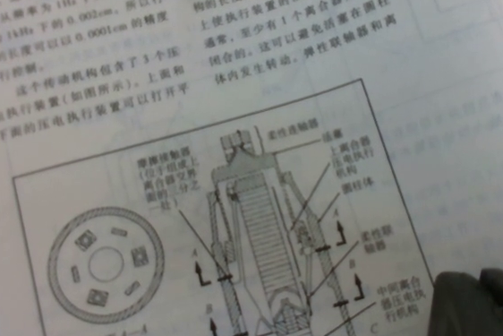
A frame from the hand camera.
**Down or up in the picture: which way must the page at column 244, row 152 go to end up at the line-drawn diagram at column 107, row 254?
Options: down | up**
down

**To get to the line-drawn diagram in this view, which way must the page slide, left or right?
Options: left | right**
left

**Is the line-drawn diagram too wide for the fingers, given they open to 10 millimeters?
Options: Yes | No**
Yes

